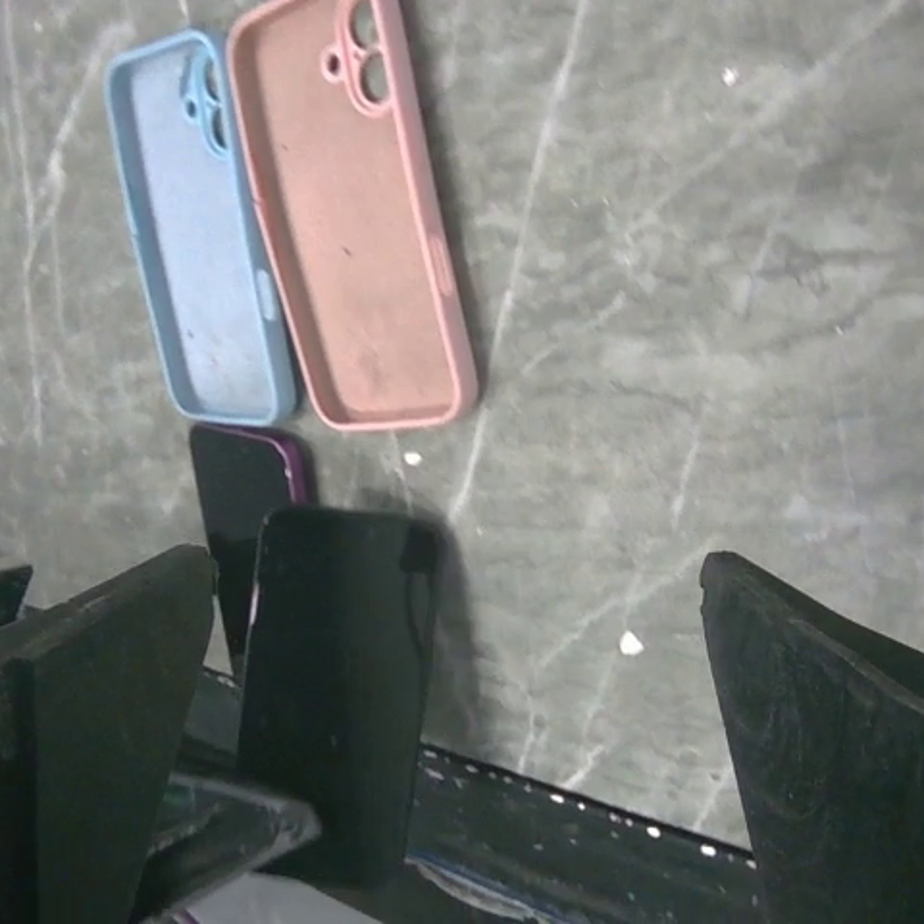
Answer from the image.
Question: Distance from the jaw tips to the blue case at x=195, y=226 along the approach axis? Reply in plain English.
Answer: The fingertips would come level with the blue case at x=195, y=226 after a forward move of 21.5 cm.

Question: Is the pink phone case at x=330, y=129 within 4 cm of the gripper's line of approach?
Answer: no

Question: Along the approach direction, how far must the gripper still advance to reach the pink phone case at x=330, y=129? Reply in plain English.
Answer: Moving straight along its axis, the tool tip reaches the level of the pink phone case at x=330, y=129 after 19.6 cm.

Question: Which way, and how far, should the hand shift sideways to be centered on the blue case at x=195, y=226? Reply in plain English.
Answer: The off-center distance of the blue case at x=195, y=226 from the gripper centerline is 11.6 cm left.

